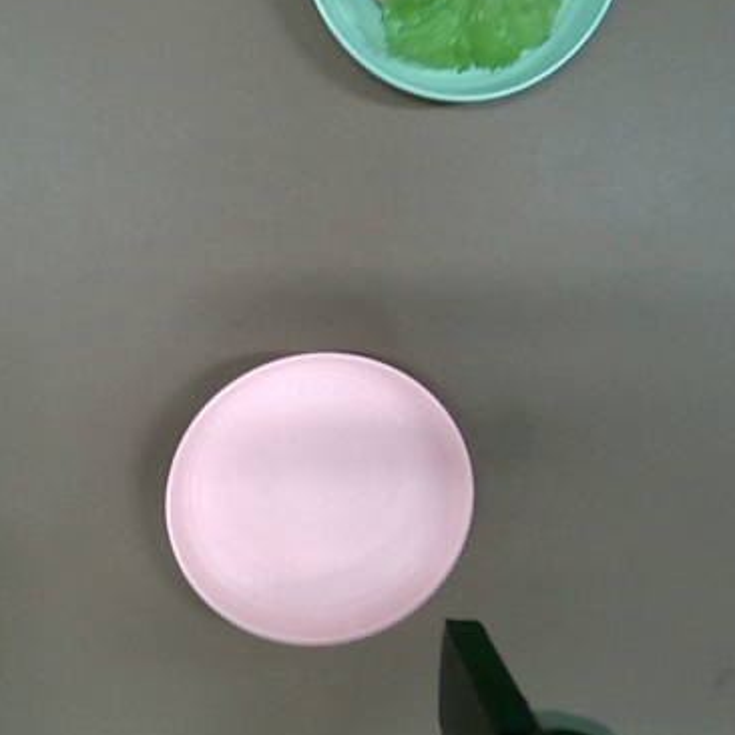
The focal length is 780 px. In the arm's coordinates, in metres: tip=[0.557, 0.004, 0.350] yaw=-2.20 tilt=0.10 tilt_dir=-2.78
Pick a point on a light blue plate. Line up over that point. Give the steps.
Light blue plate: pixel (348, 11)
Going straight down, the gripper lands at: (197, 393)
Gap right in the image ≈ 0.097 m
Gap up in the image ≈ 0.231 m
Image right, in the arm's axes = (cos(yaw), sin(yaw)) = (cos(-2.20), sin(-2.20)) = (-0.589, -0.808)
Image up, in the arm's axes = (-sin(yaw), cos(yaw)) = (0.808, -0.589)
Move = gap right × image right + gap up × image up = 0.097 × (-0.589, -0.808) + 0.231 × (0.808, -0.589) = (0.130, -0.214) m
New position = tip + move = (0.557, 0.004) + (0.130, -0.214) = (0.687, -0.210) m
Distance to move = √(0.130² + (-0.214)²) = 0.250 m
Lined up before the move (within 0.02 m)? 0.250 ≥ 0.02, so no
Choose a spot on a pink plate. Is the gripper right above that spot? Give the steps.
Pink plate: pixel (322, 474)
Going straight down, the gripper lands at: (197, 393)
Gap right in the image ≈ 0.081 m
Gap up in the image ≈ -0.056 m
Image right, in the arm's axes = (cos(yaw), sin(yaw)) = (cos(-2.20), sin(-2.20)) = (-0.589, -0.808)
Image up, in the arm's axes = (-sin(yaw), cos(yaw)) = (0.808, -0.589)
Move = gap right × image right + gap up × image up = 0.081 × (-0.589, -0.808) + (-0.056) × (0.808, -0.589) = (-0.093, -0.032) m
New position = tip + move = (0.557, 0.004) + (-0.093, -0.032) = (0.464, -0.028) m
Distance to move = √((-0.093)² + (-0.032)²) = 0.098 m
Lined up (within 0.02 m)? 0.098 ≥ 0.02, so no
